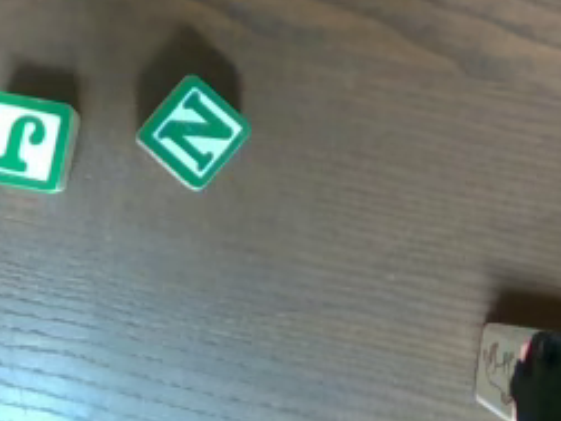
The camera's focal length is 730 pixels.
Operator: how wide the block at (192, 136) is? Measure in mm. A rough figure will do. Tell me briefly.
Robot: Approximately 29 millimetres.
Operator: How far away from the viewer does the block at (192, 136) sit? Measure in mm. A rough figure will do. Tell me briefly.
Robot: Estimated at 246 millimetres.
